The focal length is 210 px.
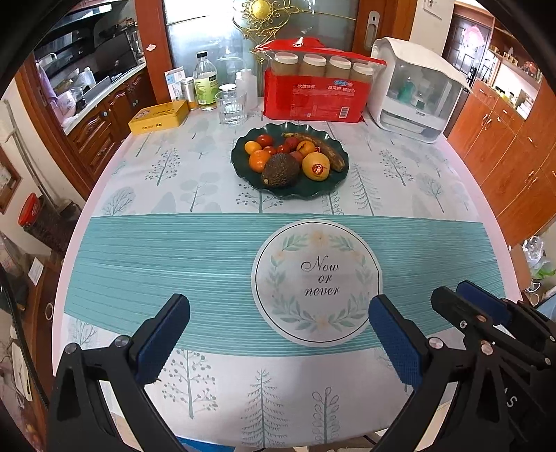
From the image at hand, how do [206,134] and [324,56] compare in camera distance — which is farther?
[206,134]

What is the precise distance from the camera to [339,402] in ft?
0.717

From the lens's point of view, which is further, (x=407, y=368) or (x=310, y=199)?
(x=310, y=199)

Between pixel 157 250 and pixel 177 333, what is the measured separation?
0.283 meters

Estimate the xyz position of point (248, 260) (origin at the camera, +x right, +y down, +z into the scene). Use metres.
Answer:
(-0.043, 0.038, 0.325)

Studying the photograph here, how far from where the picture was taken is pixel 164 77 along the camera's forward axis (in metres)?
0.500

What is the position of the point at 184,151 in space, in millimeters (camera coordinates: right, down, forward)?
(-226, -207, 461)

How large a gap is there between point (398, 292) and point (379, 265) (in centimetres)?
5.7

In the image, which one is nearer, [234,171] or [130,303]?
[130,303]

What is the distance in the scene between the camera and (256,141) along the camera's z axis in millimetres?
437

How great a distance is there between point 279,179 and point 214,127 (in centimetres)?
30.9

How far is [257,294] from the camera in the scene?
29.9 cm

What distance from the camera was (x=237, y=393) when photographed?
22.5 centimetres

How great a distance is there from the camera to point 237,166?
1.295ft

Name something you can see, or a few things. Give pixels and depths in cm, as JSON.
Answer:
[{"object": "dark avocado", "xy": [280, 169], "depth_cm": 35.0}, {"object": "dark green wavy plate", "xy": [315, 190], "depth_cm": 38.6}, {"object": "yellow tin", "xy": [159, 116], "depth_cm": 48.6}, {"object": "white lidded appliance", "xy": [414, 90], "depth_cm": 41.0}, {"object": "stickered yellow-orange fruit", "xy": [315, 166], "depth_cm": 37.0}, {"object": "brown banana", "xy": [323, 148], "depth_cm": 41.3}]

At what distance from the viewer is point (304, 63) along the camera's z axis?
37.9 centimetres

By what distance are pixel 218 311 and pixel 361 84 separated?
1.960 ft

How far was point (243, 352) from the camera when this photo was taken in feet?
0.841
